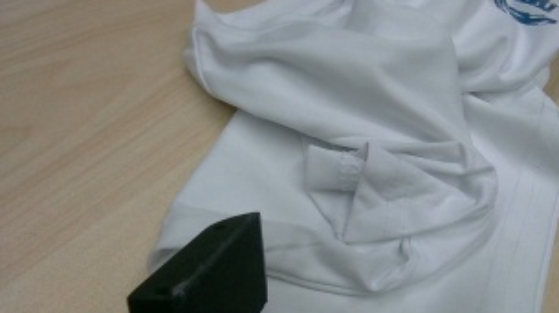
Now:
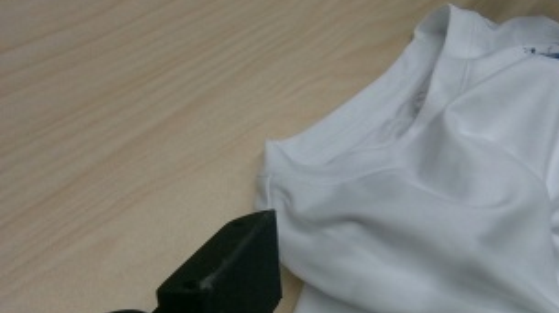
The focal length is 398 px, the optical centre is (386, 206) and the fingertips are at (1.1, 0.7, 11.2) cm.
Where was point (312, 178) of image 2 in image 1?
[237, 31]
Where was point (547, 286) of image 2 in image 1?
[449, 120]
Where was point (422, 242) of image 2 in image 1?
[332, 73]
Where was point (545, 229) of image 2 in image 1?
[452, 74]
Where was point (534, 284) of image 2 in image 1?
[436, 114]
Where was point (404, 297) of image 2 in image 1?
[319, 112]
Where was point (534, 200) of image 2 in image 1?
[439, 45]
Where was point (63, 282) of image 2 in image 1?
[18, 87]
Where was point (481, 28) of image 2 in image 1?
out of view
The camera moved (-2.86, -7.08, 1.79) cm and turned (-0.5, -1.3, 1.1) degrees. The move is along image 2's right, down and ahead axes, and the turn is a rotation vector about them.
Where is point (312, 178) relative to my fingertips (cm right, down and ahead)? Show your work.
Match in image 1: (237, 31)
Lens distortion: small
Corrected for the turn = (237, 31) rotated by (0.5, 1.3, -1.1) degrees = (243, 31)
Shift in y = 31 − 178 = -147 px
Pixels from centre = 31 − 206 = -175 px
Depth = (focal length × move down − pixels from centre × move ahead) ÷ shift = (398 × (-7.08) − (-175) × 1.79) ÷ (-147) = (-2817.84 − (-313.25)) ÷ (-147) = -2504.59 ÷ (-147) = 17.0 cm
Right of the camera = (x − centre x) × depth ÷ focal length = (312 − 386) × 17.0 ÷ 398 = -3.2 cm
Down from the camera = (y − centre y) × depth ÷ focal length = (178 − 206) × 17.0 ÷ 398 = -1.2 cm
Offset = (right, down, depth) − fingertips = (-3.2, -1.2, 17.0) − (1.1, 0.7, 11.2) = (-4.3, -1.9, 5.8) cm
Between the fingers? no
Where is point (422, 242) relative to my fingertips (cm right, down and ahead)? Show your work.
Match in image 1: (332, 73)
Lens distortion: small
Corrected for the turn = (332, 73) rotated by (0.5, 1.3, -1.1) degrees = (338, 70)
Shift in y = 70 − 242 = -172 px
Pixels from centre = 70 − 206 = -136 px
Depth = (focal length × move down − pixels from centre × move ahead) ÷ shift = (398 × (-7.08) − (-136) × 1.79) ÷ (-172) = (-2817.84 − (-243.44)) ÷ (-172) = -2574.4 ÷ (-172) = 15.0 cm
Right of the camera = (x − centre x) × depth ÷ focal length = (422 − 386) × 15.0 ÷ 398 = 1.4 cm
Down from the camera = (y − centre y) × depth ÷ focal length = (242 − 206) × 15.0 ÷ 398 = 1.4 cm
Offset = (right, down, depth) − fingertips = (1.4, 1.4, 15.0) − (1.1, 0.7, 11.2) = (0.3, 0.7, 3.8) cm
Between the fingers? no
